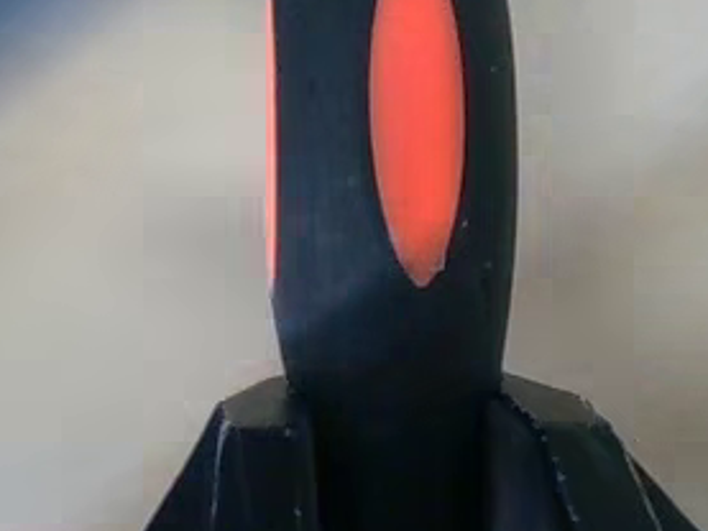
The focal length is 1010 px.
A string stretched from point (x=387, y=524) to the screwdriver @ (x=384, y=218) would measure 0.03 m.
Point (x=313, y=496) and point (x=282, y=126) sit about 0.04 m from each other.
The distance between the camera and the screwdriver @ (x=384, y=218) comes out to 0.09 m.
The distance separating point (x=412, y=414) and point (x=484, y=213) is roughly 0.02 m.
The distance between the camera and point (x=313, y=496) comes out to 0.08 m.
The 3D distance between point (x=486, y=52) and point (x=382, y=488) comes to 0.04 m.
